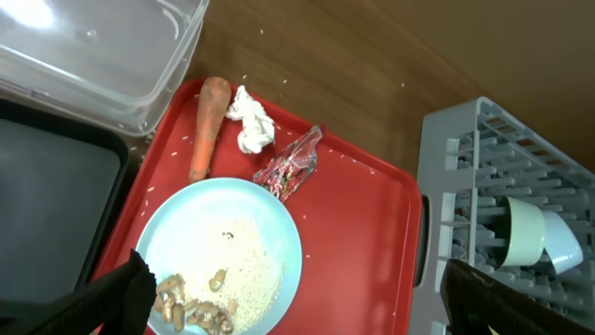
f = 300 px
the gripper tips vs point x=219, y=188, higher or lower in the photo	lower
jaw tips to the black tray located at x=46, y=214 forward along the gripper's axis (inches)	6.4
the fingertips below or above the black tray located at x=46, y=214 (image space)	below
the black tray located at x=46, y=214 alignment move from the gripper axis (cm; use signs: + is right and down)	[-23.6, 9.0]
